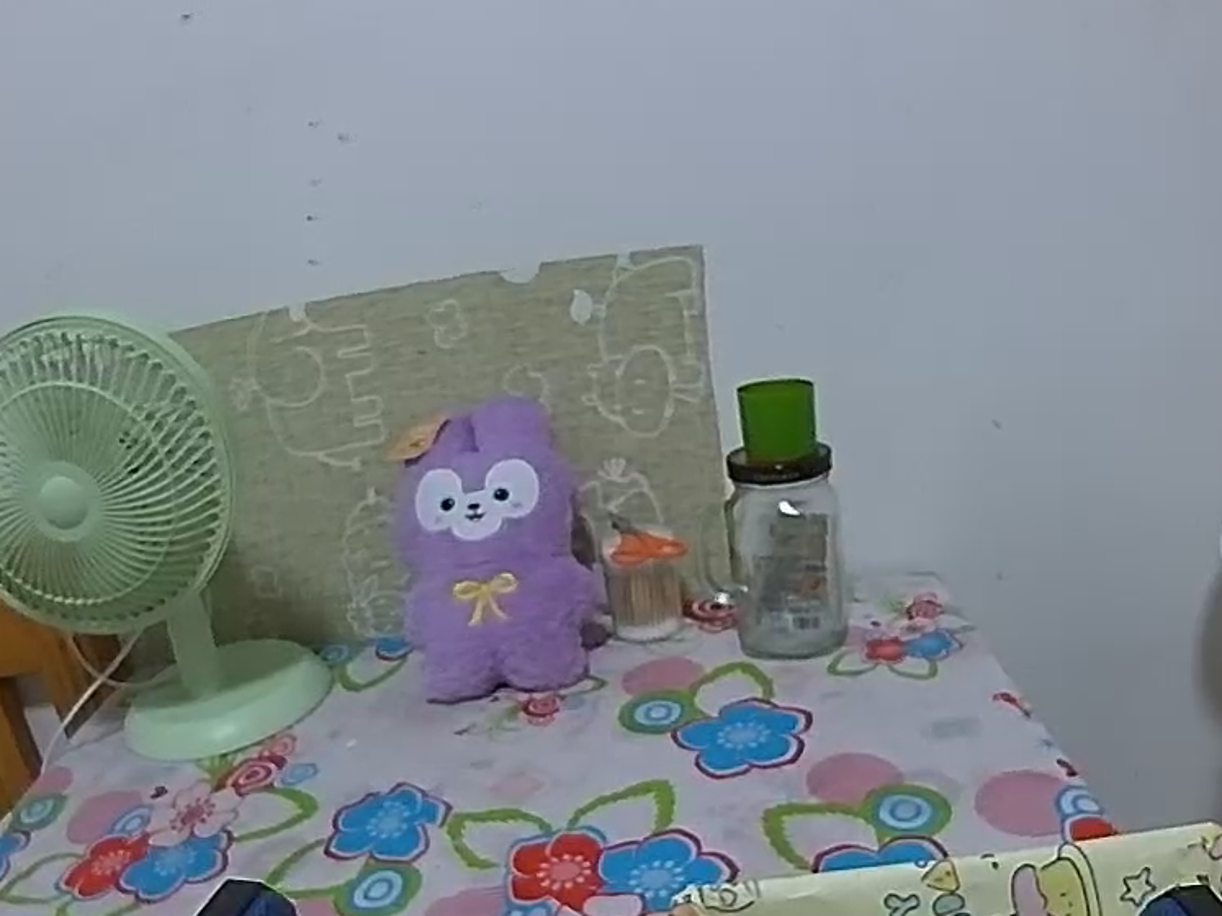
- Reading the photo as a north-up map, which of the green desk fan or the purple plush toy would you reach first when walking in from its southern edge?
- the purple plush toy
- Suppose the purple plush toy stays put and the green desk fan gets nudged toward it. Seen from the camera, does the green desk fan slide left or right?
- right
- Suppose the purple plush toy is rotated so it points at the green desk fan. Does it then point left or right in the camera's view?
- left
